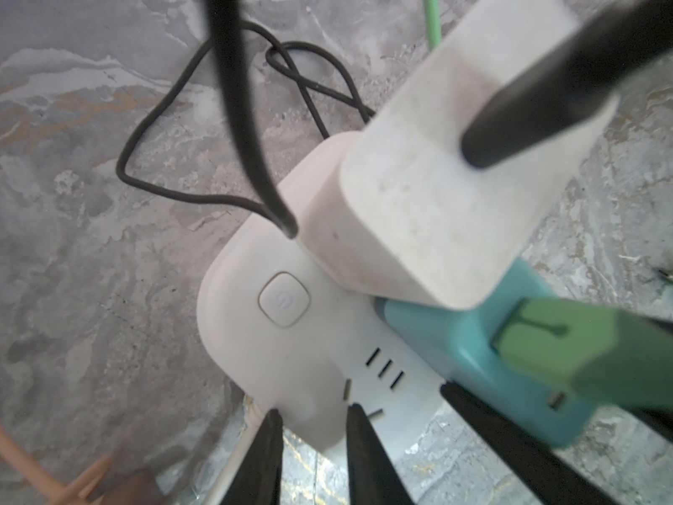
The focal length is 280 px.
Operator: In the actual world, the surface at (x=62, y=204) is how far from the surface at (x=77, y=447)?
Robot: Best guess: 3.5 inches.
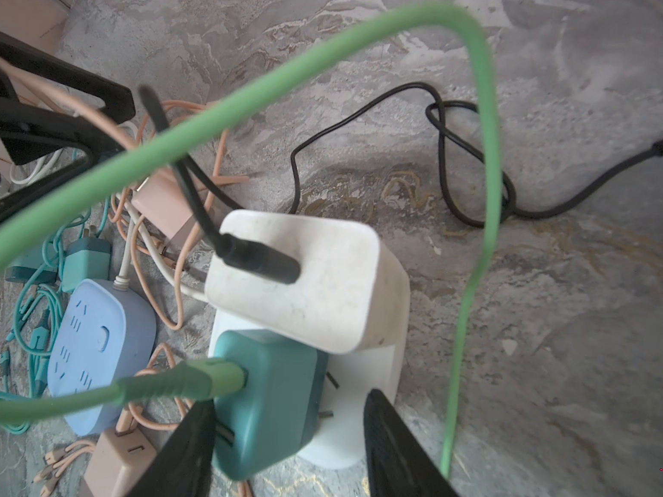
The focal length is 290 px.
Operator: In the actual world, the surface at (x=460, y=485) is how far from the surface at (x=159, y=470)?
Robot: Best guess: 4.9 inches.
